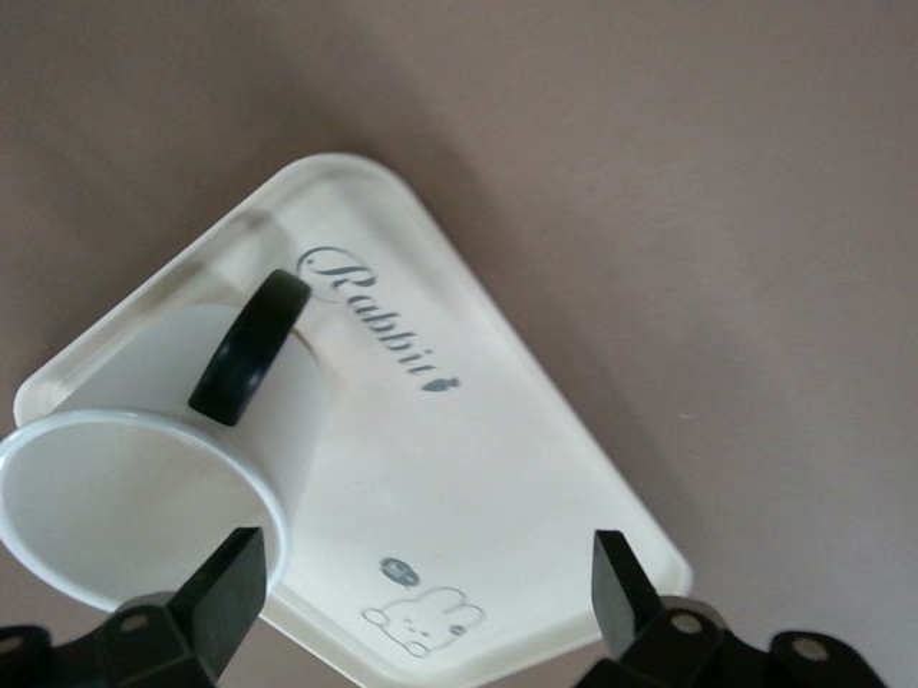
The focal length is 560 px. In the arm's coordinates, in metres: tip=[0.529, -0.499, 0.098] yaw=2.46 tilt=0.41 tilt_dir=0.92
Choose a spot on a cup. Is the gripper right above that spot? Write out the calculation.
Cup: pixel (159, 459)
Spot straight below the gripper: (436, 383)
Offset right in the picture ≈ -0.114 m
Offset up in the picture ≈ -0.014 m
Picture right, in the arm's axes = (cos(yaw), sin(yaw)) = (cos(2.46), sin(2.46)) = (-0.777, 0.630)
Picture up, in the arm's axes = (-sin(yaw), cos(yaw)) = (-0.630, -0.777)
Move = offset right × picture right + offset up × picture up = -0.114 × (-0.777, 0.630) + (-0.014) × (-0.630, -0.777) = (0.097, -0.061) m
Target = tip + move = (0.529, -0.499) + (0.097, -0.061) = (0.626, -0.560) m
Distance to move = √(0.097² + (-0.061)²) = 0.115 m
Lined up (within 0.02 m)? 0.115 ≥ 0.02, so no
